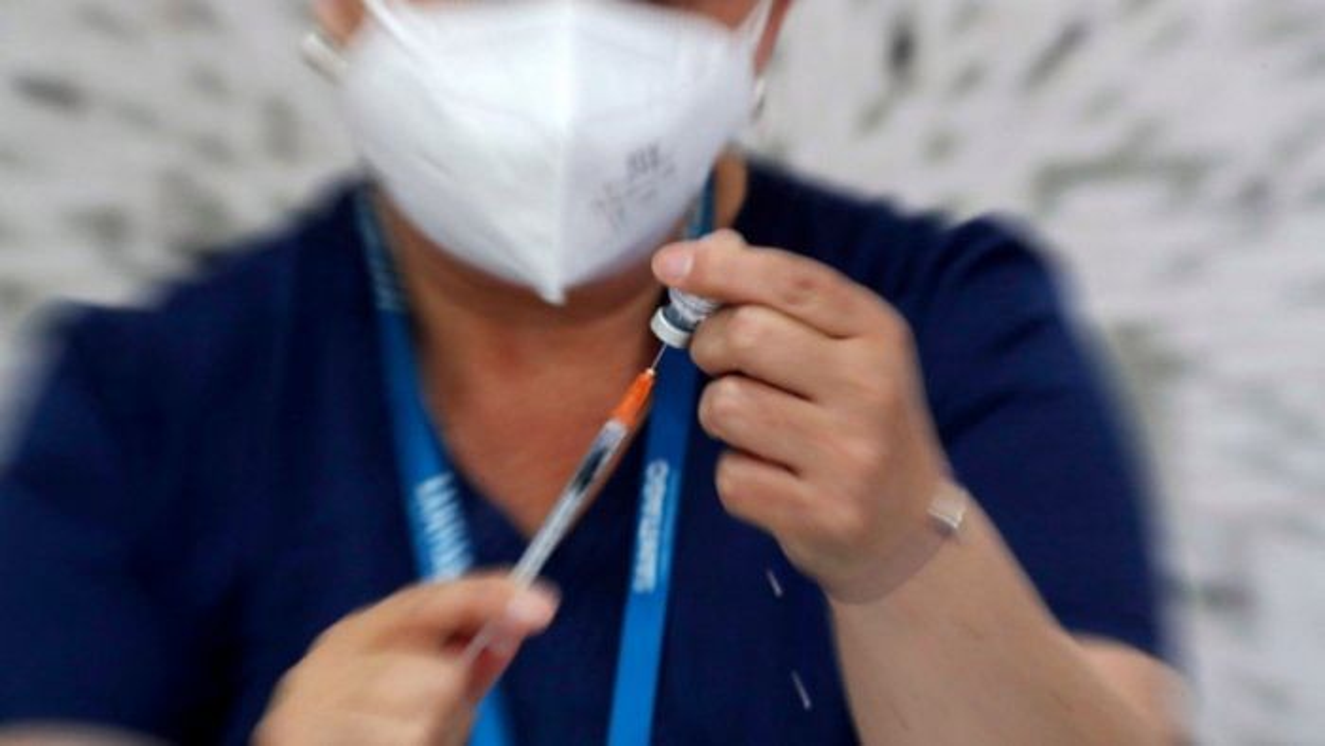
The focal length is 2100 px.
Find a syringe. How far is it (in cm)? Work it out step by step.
Location: (578, 487)
Opposite edges: (468, 661), (665, 347)
Span in pixels = sqrt((665 - 468)^2 + (661 - 347)^2) = 371 px
True span: about 11.5 cm
Distance from the camera = focal length * true span / span in pixels = 2100 * 11.5 / 371 = 65.1 cm
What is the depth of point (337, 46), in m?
0.722
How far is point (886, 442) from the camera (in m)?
0.591
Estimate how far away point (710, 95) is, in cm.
70.8
